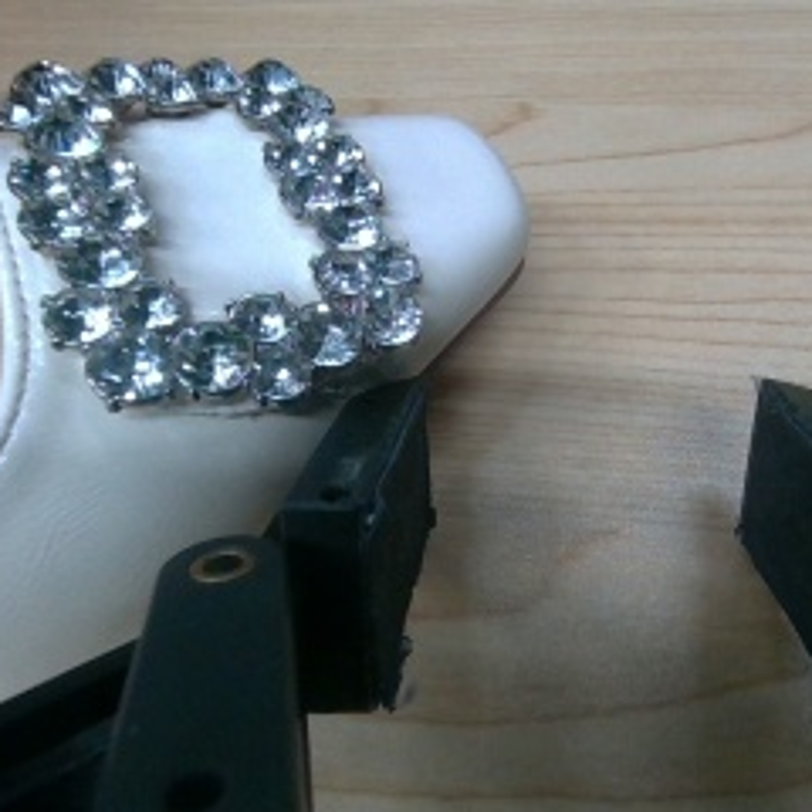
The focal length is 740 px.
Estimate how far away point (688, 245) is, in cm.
14.2
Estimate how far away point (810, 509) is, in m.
0.08
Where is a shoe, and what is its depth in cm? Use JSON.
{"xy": [1, 502], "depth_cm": 8.2}
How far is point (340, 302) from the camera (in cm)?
9.7
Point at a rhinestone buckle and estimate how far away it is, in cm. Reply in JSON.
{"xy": [285, 353], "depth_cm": 9.2}
